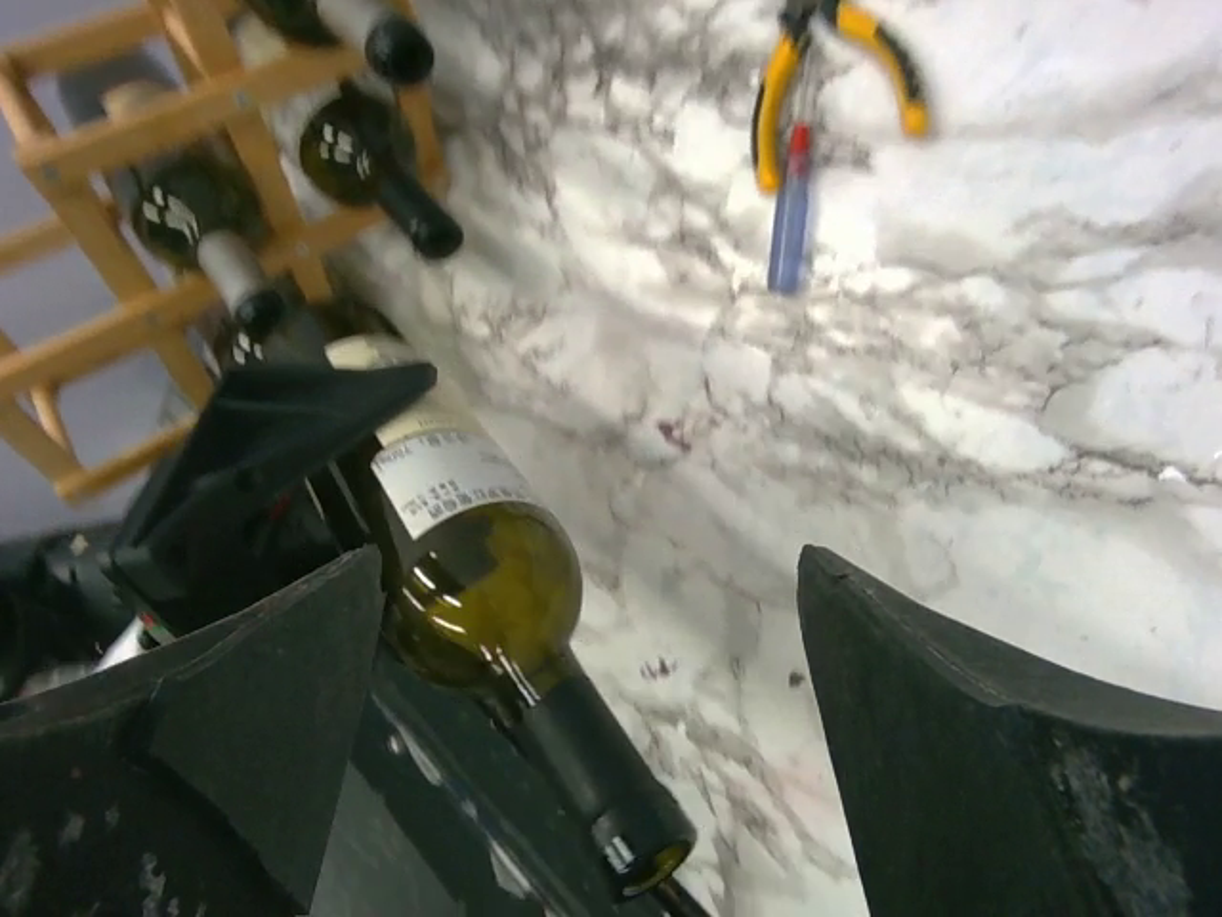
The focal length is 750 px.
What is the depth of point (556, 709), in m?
0.219
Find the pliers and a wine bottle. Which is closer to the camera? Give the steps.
Pliers: pixel (913, 104), depth ≈ 34.2 cm
Wine bottle: pixel (482, 564), depth ≈ 24.0 cm
Depths: 24.0 < 34.2
Closer: wine bottle
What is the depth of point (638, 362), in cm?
44.3
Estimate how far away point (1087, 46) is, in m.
0.317
